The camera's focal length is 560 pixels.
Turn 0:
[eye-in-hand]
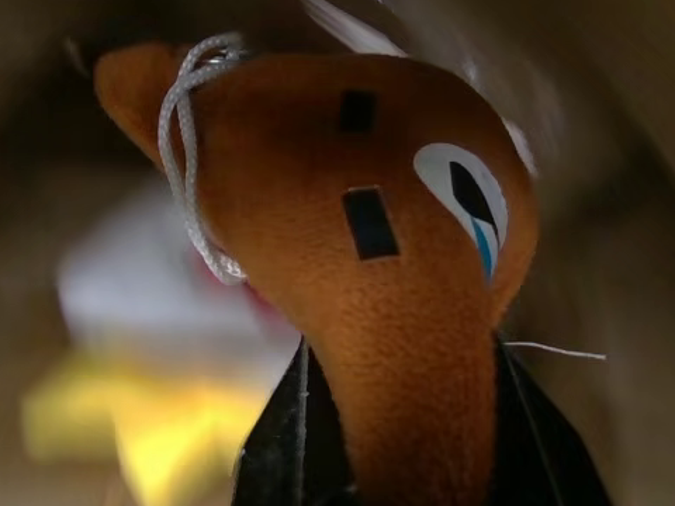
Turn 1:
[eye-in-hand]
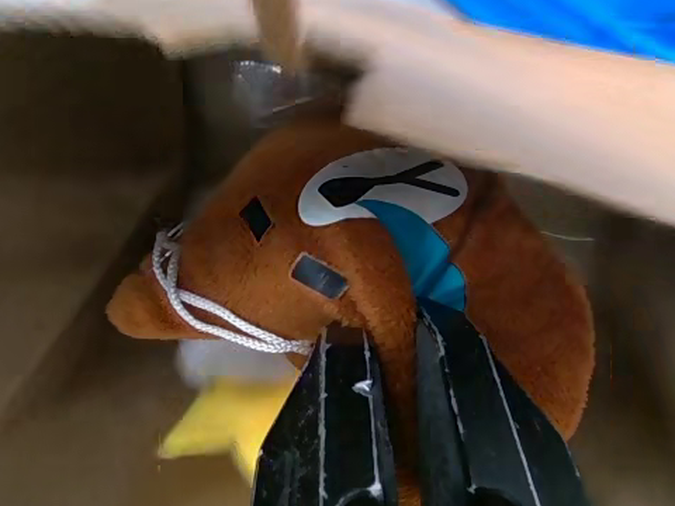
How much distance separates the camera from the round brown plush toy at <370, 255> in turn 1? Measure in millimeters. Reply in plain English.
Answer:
The depth is 98 mm.
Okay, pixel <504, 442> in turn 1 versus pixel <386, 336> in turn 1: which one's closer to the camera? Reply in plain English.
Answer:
Pixel <504, 442> in turn 1 is the nearer one.
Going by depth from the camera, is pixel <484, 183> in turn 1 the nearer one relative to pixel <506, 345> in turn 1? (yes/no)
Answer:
no
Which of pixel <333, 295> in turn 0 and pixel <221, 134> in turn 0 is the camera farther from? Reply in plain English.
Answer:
Pixel <221, 134> in turn 0 is further.
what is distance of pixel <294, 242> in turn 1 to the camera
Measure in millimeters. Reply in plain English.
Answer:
Roughly 104 mm.
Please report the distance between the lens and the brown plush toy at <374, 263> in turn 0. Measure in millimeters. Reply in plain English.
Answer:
I'd estimate 70 mm.
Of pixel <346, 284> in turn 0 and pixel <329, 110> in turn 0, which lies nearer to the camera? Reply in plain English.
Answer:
Pixel <346, 284> in turn 0, it seems.
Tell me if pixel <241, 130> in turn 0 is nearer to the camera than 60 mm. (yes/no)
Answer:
no
